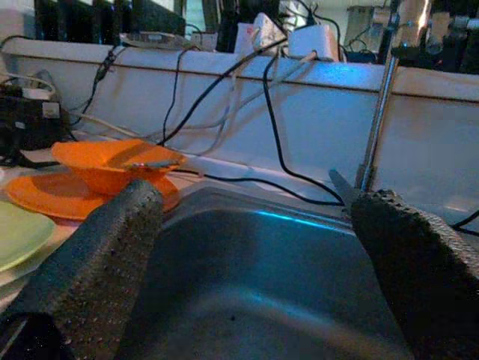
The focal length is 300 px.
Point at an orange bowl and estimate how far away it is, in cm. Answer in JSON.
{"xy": [92, 154], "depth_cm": 50.4}
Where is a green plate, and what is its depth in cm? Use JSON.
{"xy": [25, 230], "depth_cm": 30.7}
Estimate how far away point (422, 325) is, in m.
0.069
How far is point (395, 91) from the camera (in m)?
0.432
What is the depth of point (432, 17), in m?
0.226
